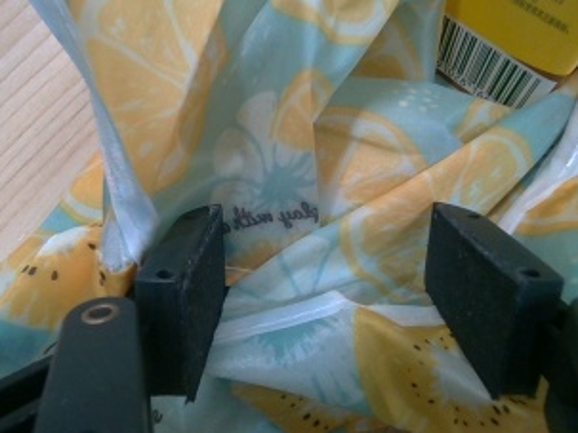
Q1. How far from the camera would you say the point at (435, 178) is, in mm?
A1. Maybe 97 mm.

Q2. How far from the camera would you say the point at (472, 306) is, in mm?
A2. Maybe 80 mm.

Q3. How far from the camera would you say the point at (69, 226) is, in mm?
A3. Maybe 111 mm.

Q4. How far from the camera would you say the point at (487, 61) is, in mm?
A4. Maybe 119 mm.

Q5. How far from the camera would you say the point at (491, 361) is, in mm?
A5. Maybe 74 mm.

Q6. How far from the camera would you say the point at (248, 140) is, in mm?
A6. Maybe 90 mm.

